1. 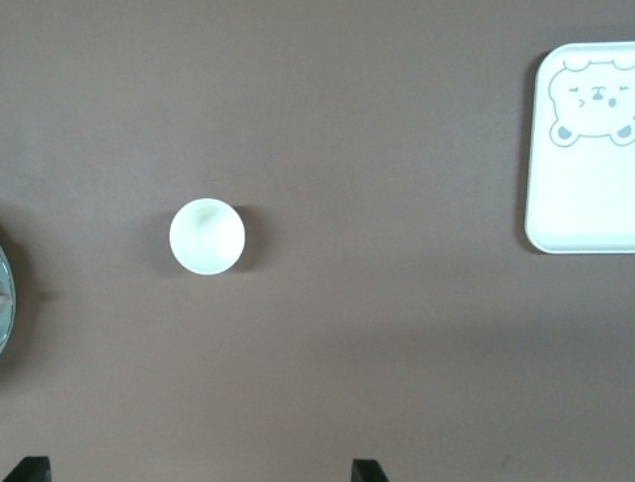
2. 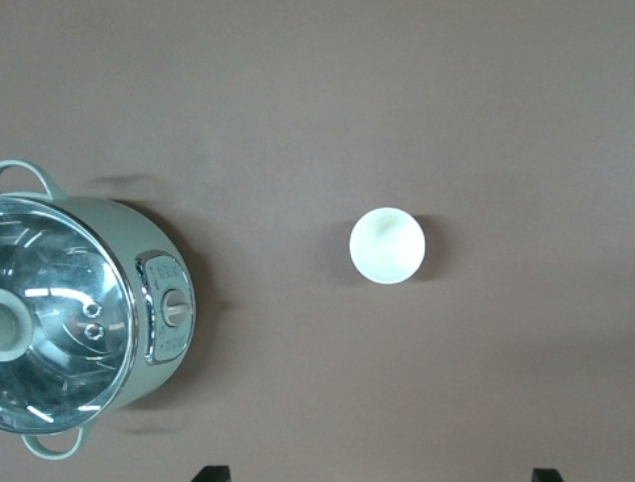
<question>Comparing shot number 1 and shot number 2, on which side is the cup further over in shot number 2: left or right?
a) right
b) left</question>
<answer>a</answer>
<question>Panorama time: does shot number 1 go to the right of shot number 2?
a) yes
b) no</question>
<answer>a</answer>
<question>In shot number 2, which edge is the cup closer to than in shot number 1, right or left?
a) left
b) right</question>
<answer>b</answer>
